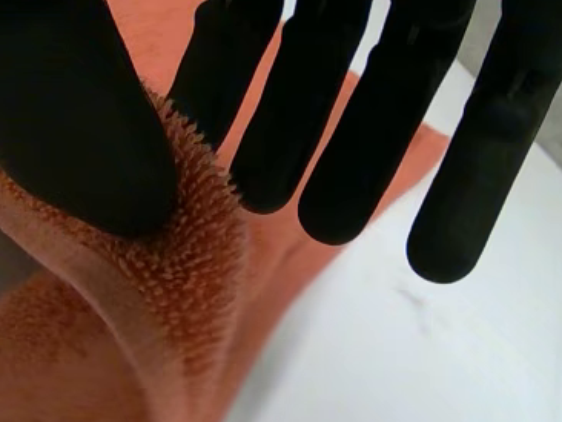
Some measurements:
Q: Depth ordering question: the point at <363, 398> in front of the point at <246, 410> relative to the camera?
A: No.
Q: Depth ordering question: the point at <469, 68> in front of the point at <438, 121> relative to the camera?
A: No.
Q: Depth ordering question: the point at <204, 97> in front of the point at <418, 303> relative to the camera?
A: Yes.
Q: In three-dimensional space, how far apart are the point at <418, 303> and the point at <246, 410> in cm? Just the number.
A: 13.7
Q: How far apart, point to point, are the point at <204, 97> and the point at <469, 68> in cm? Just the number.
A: 55.7
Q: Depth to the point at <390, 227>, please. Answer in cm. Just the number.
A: 34.5
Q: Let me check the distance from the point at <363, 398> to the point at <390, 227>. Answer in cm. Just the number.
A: 12.0
